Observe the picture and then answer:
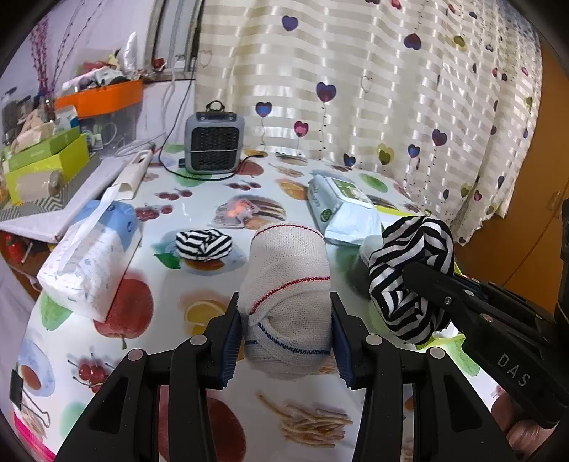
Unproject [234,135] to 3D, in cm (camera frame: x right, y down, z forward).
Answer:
(-9.6, -20.4, 38.1)

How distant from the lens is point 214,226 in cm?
31.7

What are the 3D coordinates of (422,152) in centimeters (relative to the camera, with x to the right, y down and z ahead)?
(50.8, -32.7, 64.0)

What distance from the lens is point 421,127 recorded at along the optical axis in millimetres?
533

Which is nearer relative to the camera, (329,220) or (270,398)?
(270,398)

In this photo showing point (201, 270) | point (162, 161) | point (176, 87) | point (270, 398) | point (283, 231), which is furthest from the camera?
point (176, 87)

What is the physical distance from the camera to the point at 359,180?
57.2cm

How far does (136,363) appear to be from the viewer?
0.058m

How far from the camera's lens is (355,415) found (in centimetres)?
15.6

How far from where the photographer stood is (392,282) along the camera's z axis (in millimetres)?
132

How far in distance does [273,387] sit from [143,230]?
27.3 cm

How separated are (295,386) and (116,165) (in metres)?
0.608

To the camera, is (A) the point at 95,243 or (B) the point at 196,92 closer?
(A) the point at 95,243

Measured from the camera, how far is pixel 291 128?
1.879 feet

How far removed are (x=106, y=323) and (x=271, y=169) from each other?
459mm

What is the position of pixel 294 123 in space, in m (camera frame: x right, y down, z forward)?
(0.029, -0.338, 0.565)

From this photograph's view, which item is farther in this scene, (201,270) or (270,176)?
(270,176)

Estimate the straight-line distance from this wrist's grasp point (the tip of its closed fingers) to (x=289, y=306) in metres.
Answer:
0.043

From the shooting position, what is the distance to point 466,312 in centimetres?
7.5

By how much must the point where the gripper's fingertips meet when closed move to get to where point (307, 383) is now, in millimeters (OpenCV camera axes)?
(22, 103, 49)

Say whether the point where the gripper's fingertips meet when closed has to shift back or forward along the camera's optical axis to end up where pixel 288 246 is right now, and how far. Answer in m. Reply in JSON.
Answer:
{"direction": "back", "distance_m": 0.024}

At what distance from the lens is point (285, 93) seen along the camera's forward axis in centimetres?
50.6

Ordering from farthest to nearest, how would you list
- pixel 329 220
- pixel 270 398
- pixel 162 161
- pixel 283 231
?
pixel 162 161 → pixel 329 220 → pixel 270 398 → pixel 283 231

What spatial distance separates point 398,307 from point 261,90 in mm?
595

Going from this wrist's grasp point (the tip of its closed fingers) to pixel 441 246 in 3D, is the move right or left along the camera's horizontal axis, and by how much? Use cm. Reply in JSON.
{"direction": "right", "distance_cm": 10.1}

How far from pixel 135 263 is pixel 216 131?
273 millimetres

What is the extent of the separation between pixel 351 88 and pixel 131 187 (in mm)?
609
